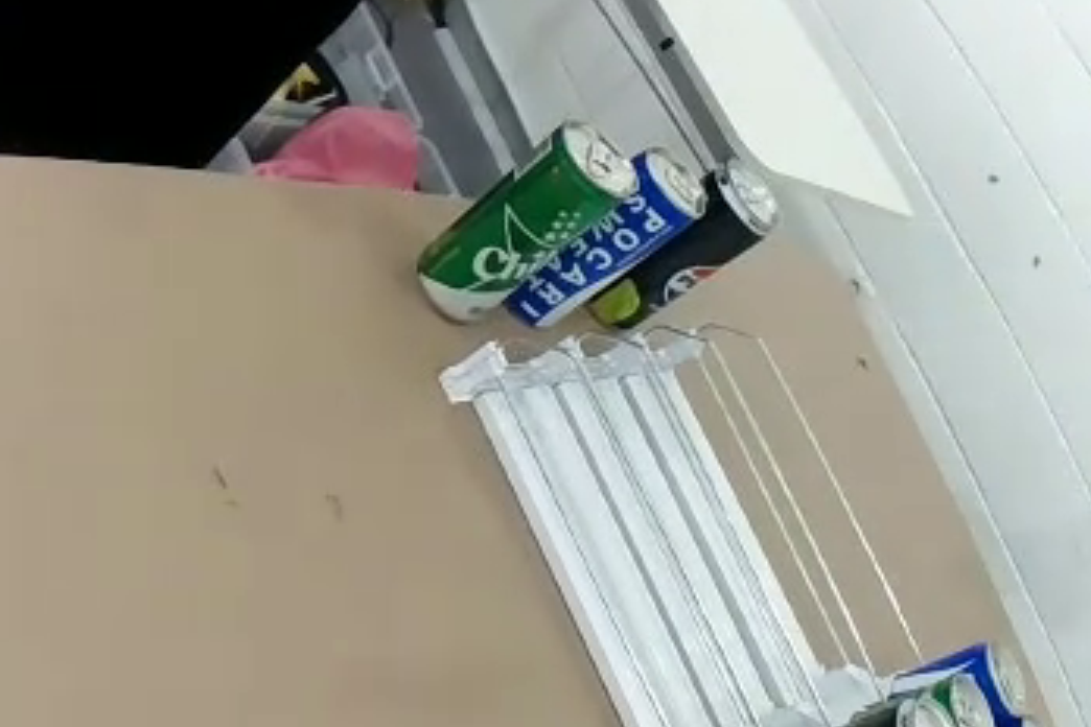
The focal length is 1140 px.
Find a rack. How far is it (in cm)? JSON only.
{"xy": [663, 459], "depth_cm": 73.3}
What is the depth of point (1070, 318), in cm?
181.8
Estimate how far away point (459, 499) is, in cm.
58.1
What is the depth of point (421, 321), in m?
0.621
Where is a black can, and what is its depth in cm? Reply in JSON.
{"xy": [741, 220], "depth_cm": 68.9}
